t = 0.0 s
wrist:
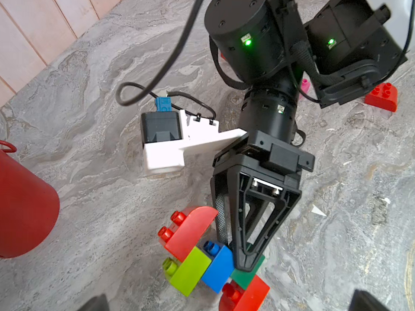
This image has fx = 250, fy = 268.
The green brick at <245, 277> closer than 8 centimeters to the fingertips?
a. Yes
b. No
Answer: b
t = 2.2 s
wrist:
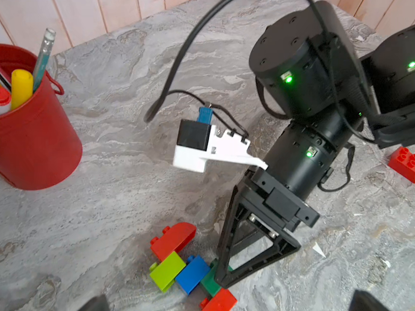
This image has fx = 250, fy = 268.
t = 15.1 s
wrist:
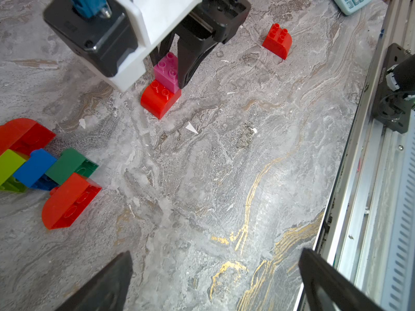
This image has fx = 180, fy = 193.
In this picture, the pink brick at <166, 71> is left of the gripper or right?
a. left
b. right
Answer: a
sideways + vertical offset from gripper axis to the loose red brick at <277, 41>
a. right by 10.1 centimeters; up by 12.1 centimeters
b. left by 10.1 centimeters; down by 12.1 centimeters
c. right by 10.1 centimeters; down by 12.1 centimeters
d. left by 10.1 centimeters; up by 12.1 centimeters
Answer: a
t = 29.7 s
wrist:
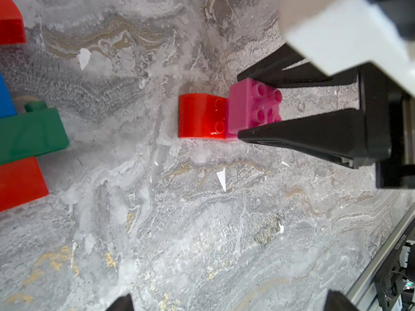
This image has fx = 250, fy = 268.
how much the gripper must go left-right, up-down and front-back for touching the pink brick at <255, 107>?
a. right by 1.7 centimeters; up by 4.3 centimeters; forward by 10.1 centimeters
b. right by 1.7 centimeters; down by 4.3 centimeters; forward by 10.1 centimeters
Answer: a
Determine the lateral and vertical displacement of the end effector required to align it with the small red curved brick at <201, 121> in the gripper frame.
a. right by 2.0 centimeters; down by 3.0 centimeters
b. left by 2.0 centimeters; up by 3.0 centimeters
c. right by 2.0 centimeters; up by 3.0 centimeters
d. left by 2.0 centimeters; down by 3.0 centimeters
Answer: b
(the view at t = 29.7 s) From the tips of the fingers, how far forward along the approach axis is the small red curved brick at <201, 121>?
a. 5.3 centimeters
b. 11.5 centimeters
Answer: b
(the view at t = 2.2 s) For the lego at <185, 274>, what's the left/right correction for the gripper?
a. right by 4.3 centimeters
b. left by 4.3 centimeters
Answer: b
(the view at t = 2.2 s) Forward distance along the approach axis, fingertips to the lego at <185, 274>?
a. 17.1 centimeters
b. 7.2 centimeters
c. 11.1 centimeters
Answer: c
